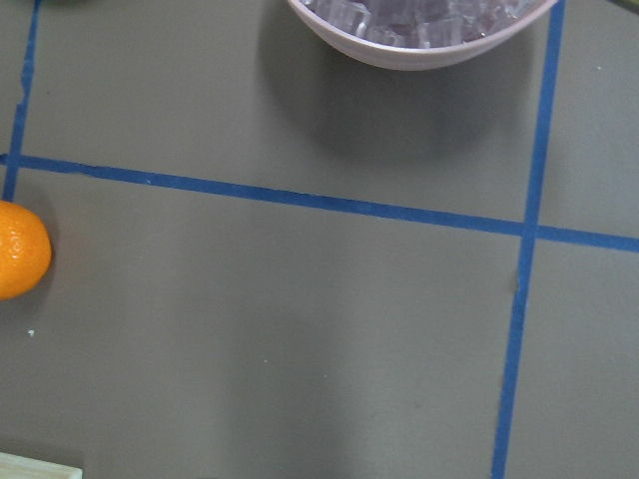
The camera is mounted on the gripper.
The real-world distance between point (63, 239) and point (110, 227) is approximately 4 centimeters.
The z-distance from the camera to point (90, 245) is 36 centimeters.
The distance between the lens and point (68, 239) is 36 centimeters.
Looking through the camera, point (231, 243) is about 35 centimeters away.
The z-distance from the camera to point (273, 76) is 36 centimeters.
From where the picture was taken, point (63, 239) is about 36 centimeters away.
